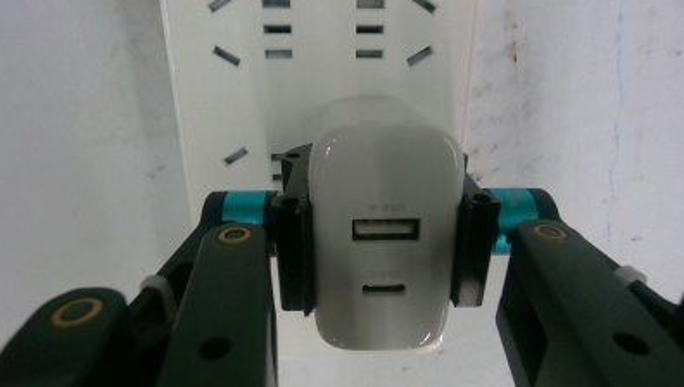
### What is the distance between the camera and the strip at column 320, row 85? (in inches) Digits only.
4.2

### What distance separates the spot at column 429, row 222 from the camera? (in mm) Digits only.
67

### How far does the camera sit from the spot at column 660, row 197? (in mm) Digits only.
158

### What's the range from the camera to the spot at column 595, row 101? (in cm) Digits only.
14.3

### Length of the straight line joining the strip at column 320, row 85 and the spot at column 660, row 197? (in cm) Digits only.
15.3

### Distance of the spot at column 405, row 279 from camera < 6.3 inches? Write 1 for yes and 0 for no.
1

